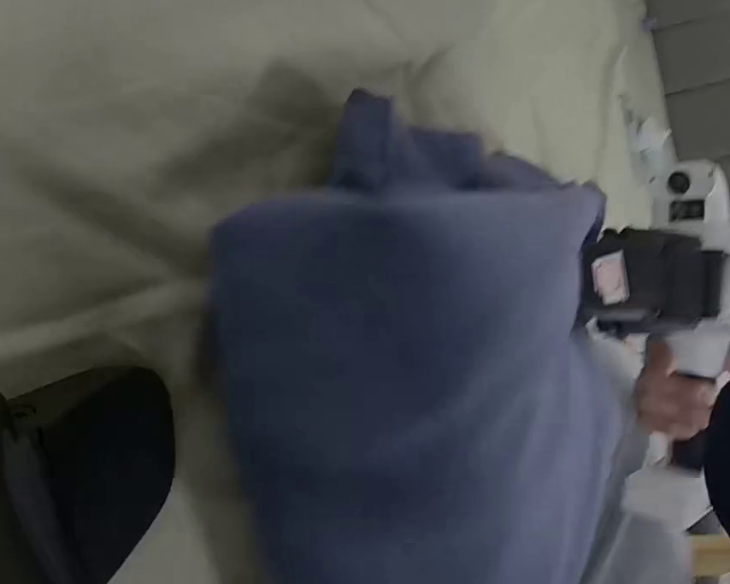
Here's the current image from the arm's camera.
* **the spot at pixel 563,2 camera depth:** 36.4 centimetres.
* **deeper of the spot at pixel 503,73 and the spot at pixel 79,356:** The spot at pixel 503,73.
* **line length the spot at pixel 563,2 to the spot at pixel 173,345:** 44.4 centimetres.
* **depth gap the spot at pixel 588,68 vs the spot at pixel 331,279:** 32.3 centimetres.
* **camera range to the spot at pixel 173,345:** 9.5 centimetres.
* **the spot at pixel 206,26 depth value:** 9.3 centimetres.
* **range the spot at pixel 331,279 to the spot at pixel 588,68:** 44.8 centimetres.
